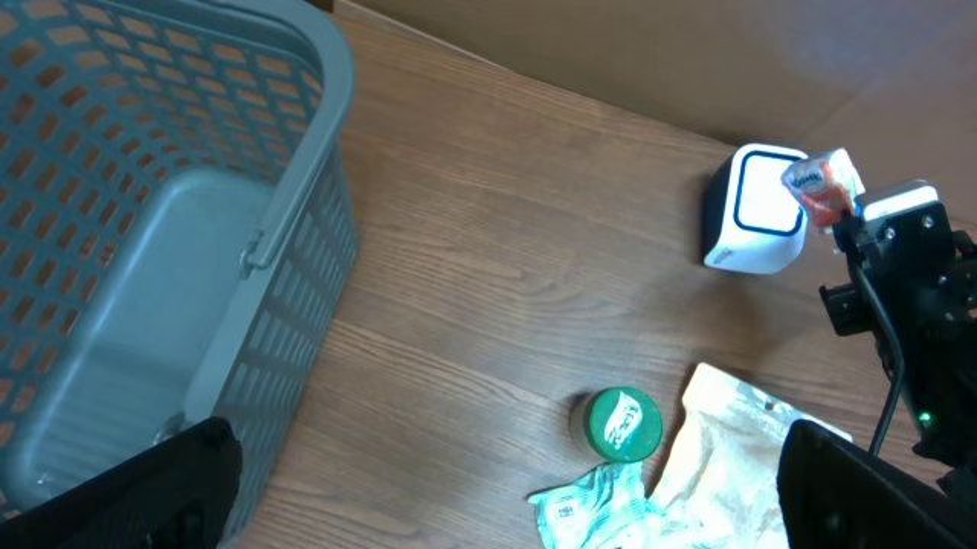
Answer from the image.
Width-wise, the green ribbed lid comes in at 0.068 m.
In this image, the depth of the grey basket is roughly 0.531 m.
